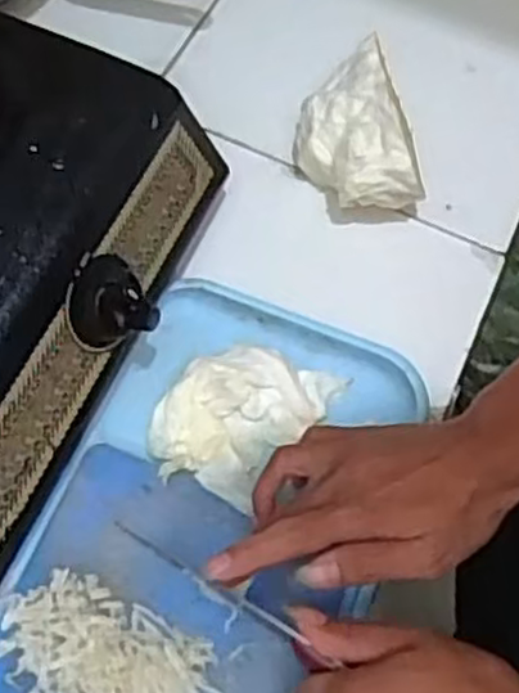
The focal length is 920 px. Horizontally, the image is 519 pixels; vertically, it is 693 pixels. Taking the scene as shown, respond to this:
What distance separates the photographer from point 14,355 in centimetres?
51.0

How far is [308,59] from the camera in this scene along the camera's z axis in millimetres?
754

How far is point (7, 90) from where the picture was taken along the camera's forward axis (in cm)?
55.0

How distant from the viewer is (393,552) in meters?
0.50

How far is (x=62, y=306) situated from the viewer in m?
0.53

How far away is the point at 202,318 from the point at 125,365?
0.195 ft

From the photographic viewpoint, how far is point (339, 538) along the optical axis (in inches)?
19.64

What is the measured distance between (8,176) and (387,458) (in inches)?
10.68

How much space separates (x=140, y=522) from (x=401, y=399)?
18.4cm

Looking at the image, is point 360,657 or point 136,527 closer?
point 360,657

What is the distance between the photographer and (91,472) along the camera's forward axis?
0.57m

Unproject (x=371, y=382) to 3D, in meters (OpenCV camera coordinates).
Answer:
(0.074, 0.022, 0.614)

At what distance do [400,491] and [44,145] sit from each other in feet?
0.94

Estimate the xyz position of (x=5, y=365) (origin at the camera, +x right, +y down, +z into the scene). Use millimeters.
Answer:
(-137, 9, 507)

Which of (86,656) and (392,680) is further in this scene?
(86,656)

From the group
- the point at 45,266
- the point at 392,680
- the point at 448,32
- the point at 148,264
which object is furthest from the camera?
the point at 448,32

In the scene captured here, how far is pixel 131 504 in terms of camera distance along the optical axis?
55.9 centimetres

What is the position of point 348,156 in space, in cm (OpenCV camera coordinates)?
(6.2, -13.2, 62.5)

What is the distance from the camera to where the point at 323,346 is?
0.62 metres

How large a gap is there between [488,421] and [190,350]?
204 mm

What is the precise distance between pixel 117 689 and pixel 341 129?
37.4 centimetres

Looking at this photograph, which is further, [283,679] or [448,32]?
[448,32]

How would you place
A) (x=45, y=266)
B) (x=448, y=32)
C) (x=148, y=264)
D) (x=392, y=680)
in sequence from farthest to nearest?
1. (x=448, y=32)
2. (x=148, y=264)
3. (x=45, y=266)
4. (x=392, y=680)
